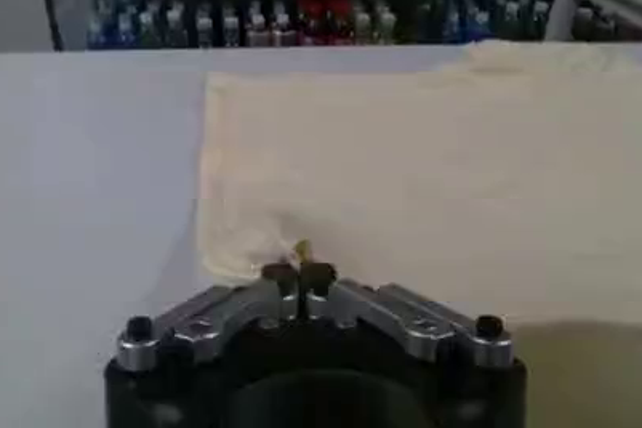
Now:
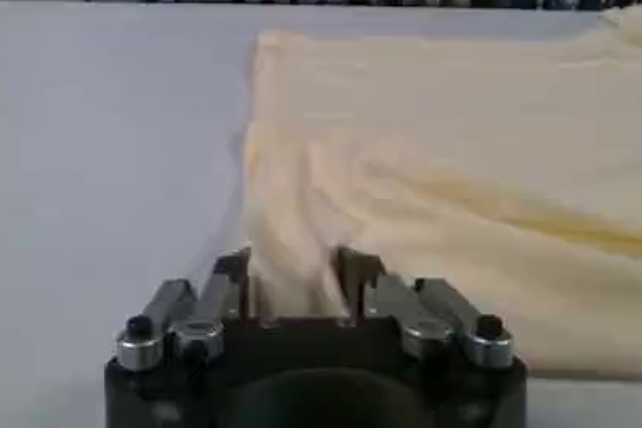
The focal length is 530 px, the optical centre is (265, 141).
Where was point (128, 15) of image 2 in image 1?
[95, 64]
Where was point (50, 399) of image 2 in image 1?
[76, 307]
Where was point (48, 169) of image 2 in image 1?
[55, 181]
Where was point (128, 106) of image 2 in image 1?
[106, 135]
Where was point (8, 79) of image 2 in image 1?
[14, 119]
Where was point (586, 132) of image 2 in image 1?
[421, 138]
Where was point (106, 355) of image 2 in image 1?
[106, 284]
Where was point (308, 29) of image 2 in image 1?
[238, 69]
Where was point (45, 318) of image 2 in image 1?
[67, 268]
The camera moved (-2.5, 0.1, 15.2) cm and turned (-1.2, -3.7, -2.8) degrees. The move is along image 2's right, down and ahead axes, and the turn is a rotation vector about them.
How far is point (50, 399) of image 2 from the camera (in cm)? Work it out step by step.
In image 1: (76, 307)
Lens distortion: small
Without the rotation = (76, 307) rotated by (1.2, 3.7, 2.8) degrees = (107, 283)
Disparity in y = 283 − 399 = -116 px
Pixels from centre = 283 − 141 = 142 px
Depth = (focal length × move down − pixels from centre × move ahead) / disparity = (530 × 0.1 − 142 × 15.2) / (-116) = (53 − 2158.4) / (-116) = -2105.4 / (-116) = 18.2 cm
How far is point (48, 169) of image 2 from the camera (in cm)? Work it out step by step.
In image 1: (55, 181)
Lens distortion: small
Without the rotation = (55, 181) rotated by (1.2, 3.7, 2.8) degrees = (92, 160)
Disparity in x = 92 − 48 = 44 px
Pixels from centre = 92 − 265 = -173 px
Depth = (focal length × move right − pixels from centre × move ahead) / disparity = (530 × (-2.5) − (-173) × 15.2) / 44 = (-1325 − (-2629.6)) / 44 = 1304.6 / 44 = 29.6 cm
